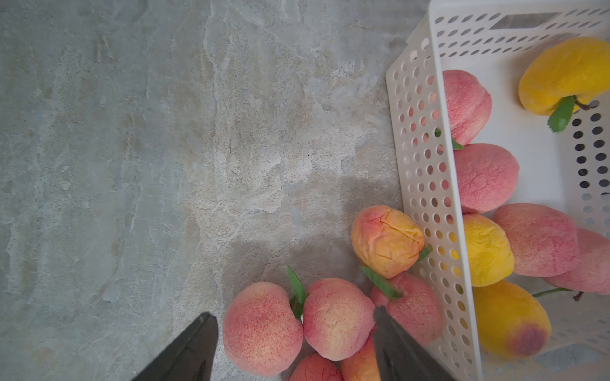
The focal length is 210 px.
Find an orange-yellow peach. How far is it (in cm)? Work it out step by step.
Position in the image: (261, 327)
Opposite edges: (224, 348), (294, 315)
Apparent size = √((294 - 224)² + (348 - 315)²) = 77 px
Actual size ≈ 6.2 cm
Distance = focal length × actual size / apparent size = 210 × 6.2 / 77 = 16.9 cm
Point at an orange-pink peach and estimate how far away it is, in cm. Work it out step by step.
Position in the image: (337, 311)
Opposite edges: (305, 301), (366, 337)
Apparent size = √((366 - 305)² + (337 - 301)²) = 71 px
Actual size ≈ 5.9 cm
Distance = focal length × actual size / apparent size = 210 × 5.9 / 71 = 17.5 cm
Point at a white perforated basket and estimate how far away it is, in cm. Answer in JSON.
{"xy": [486, 37], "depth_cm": 22.7}
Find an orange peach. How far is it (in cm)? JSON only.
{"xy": [414, 310], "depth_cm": 19.7}
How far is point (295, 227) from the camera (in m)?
0.237
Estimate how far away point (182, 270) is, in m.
0.219
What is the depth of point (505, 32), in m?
0.226
